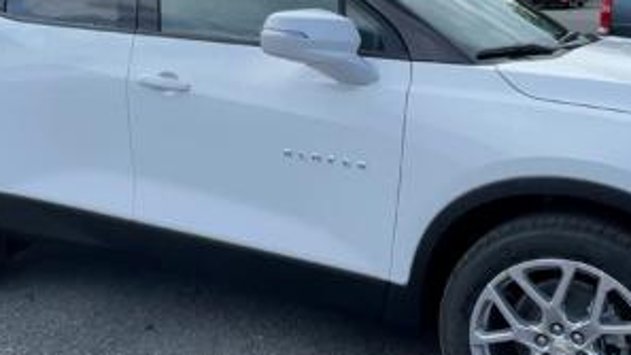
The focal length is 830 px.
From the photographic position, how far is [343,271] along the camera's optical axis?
285 centimetres

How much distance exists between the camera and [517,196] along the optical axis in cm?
249

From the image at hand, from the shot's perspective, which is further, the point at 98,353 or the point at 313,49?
the point at 98,353

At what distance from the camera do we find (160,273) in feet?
14.1

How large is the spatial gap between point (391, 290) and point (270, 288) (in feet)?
1.70

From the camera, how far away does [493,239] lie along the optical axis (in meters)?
2.52

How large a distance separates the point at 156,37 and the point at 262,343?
130 centimetres

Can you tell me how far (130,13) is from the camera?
3326 mm

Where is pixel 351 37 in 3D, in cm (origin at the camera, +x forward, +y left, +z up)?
(258, -12, 44)

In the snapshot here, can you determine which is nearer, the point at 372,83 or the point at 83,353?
the point at 372,83

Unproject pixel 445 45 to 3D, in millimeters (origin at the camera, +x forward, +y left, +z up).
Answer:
(2640, -420, 424)

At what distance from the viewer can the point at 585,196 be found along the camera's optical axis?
2337 millimetres

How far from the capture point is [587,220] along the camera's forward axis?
2398 millimetres

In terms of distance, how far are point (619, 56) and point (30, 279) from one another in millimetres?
2973

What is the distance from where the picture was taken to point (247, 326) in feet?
11.8

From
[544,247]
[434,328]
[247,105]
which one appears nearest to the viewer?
[544,247]

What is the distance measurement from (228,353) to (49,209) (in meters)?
0.99

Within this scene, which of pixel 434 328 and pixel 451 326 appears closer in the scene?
pixel 451 326

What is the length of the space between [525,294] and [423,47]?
851 millimetres

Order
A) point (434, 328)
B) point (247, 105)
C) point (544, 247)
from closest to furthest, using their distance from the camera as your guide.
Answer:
1. point (544, 247)
2. point (247, 105)
3. point (434, 328)

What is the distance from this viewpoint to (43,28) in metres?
3.54

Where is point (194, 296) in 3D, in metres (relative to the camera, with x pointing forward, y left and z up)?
(3.96, 0.56, -0.56)

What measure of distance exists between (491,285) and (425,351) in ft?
2.91
